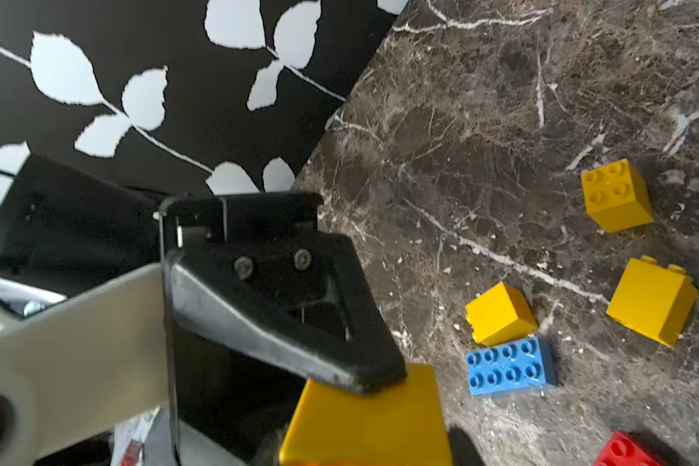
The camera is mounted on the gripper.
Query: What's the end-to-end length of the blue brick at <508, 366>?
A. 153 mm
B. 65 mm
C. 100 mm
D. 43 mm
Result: B. 65 mm
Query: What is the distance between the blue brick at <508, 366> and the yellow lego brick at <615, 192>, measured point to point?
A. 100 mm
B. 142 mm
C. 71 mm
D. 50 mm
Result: B. 142 mm
